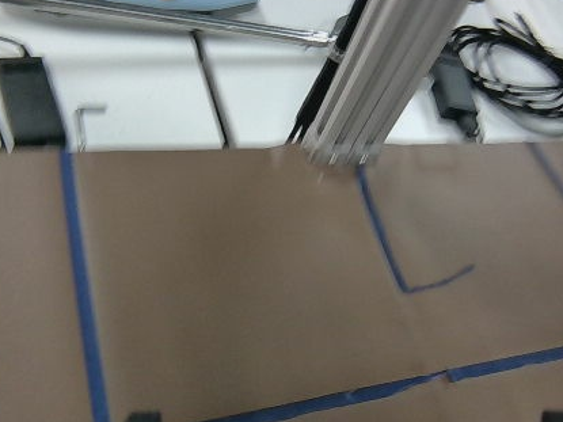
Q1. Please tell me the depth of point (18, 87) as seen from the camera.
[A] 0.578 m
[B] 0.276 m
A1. [A] 0.578 m

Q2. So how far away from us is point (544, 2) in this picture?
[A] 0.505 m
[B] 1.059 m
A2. [B] 1.059 m

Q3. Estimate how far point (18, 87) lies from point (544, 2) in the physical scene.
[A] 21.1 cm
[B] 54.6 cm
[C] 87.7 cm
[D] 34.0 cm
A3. [C] 87.7 cm

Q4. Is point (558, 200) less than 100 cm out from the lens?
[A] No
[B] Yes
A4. [B] Yes

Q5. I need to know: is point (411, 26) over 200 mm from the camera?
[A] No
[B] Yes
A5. [B] Yes

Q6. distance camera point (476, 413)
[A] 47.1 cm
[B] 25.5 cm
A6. [A] 47.1 cm

